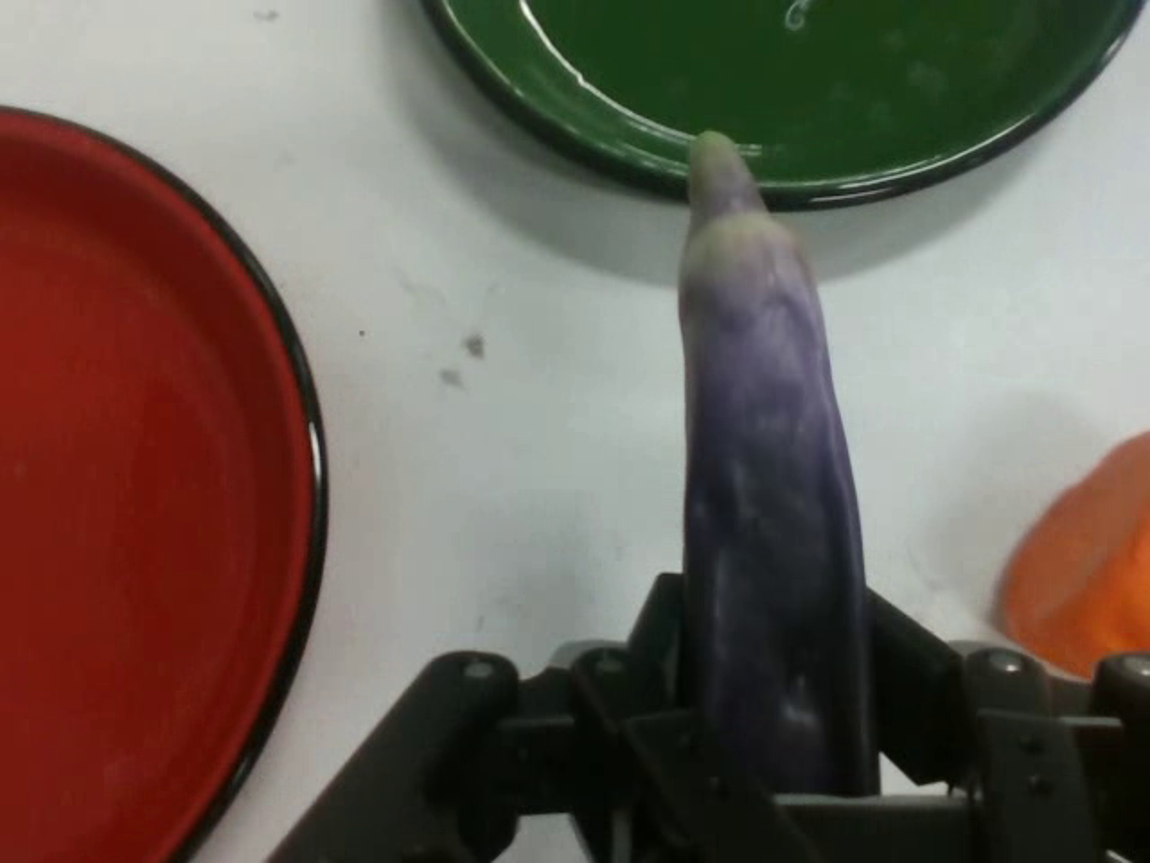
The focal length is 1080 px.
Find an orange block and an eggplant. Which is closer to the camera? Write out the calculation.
Orange block: pixel (1088, 576), depth ≈ 26.2 cm
Eggplant: pixel (768, 522), depth ≈ 15.4 cm
Comparison: 15.4 < 26.2
Closer to the camera: eggplant
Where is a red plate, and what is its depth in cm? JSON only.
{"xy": [146, 470], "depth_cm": 30.8}
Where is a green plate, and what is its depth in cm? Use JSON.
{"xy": [613, 126], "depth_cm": 32.0}
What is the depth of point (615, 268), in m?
0.32
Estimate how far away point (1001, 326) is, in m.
0.32
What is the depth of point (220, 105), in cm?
34.1
